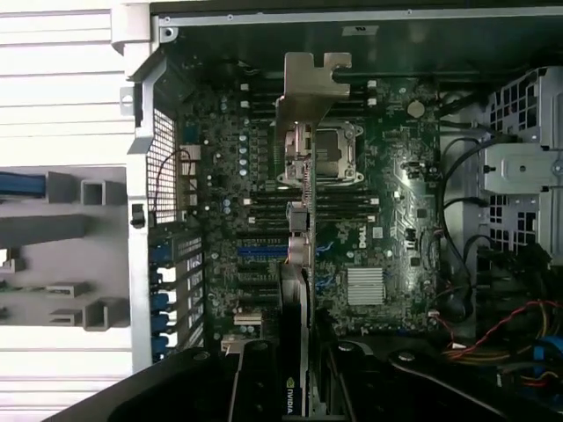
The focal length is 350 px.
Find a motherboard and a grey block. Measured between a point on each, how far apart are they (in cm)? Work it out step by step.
Motherboard: pixel (376, 251), depth: about 41.8 cm
Grey block: pixel (97, 192), depth: about 41.3 cm
Gap in the image plane: about 34.3 cm
Depth gap = 41.8 - 41.3 = 0.5 cm
Total distance = sqrt(gap in the image plane^2 + depth gap^2) = sqrt(34.3^2 + 0.5^2) = 34.3 cm
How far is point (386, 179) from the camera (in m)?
0.41
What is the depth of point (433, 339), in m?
0.41
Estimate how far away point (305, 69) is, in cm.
12.2
